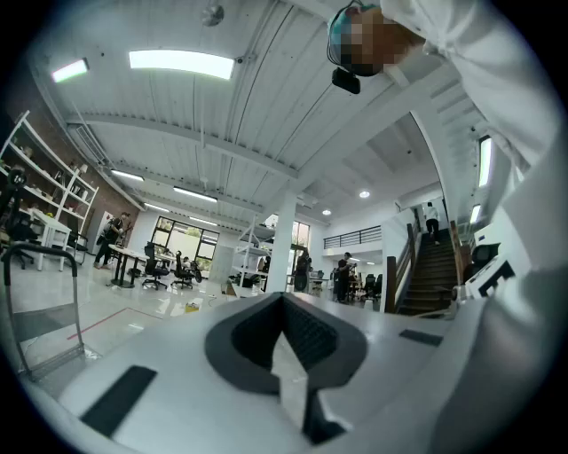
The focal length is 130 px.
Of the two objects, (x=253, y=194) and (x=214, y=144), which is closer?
(x=214, y=144)

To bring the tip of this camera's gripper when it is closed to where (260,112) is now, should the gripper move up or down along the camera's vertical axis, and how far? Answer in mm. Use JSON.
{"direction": "up", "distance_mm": 1512}

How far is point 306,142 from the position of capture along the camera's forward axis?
174.8cm

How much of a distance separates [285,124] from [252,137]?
1.803ft

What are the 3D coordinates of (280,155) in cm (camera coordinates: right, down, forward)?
(-6.8, -119.5, 205.7)

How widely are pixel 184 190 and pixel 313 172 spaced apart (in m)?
2.97

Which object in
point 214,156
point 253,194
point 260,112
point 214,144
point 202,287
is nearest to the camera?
point 260,112

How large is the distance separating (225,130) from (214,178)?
4.724 ft

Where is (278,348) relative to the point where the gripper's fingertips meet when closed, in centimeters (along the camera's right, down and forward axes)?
(-8.9, 161.8, 138.2)

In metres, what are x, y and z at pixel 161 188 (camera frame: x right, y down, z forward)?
(-3.816, -1.228, 3.216)

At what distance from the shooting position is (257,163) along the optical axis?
6.600 feet

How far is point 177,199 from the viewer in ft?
12.52

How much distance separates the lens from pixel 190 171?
2.60 metres

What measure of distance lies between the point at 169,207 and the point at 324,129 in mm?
5294

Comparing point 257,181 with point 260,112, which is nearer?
point 260,112

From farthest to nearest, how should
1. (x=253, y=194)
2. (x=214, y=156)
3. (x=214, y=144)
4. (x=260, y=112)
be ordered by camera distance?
1. (x=253, y=194)
2. (x=214, y=156)
3. (x=214, y=144)
4. (x=260, y=112)

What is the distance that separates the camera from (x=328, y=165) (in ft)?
5.62

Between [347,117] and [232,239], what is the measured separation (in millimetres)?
5536

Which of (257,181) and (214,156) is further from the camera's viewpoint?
(257,181)

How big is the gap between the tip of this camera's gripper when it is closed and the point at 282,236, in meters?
2.22

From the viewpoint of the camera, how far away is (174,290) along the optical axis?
278.8 cm

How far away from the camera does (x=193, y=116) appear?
4.485 feet

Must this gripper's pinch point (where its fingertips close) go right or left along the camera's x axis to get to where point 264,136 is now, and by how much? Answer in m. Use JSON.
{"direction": "left", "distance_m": 0.302}

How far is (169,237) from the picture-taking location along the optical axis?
437.8 centimetres

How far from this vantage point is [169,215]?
4.46 m

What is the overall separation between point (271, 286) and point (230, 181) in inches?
95.72

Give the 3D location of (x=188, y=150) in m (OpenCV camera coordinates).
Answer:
(-1.787, -1.457, 1.996)
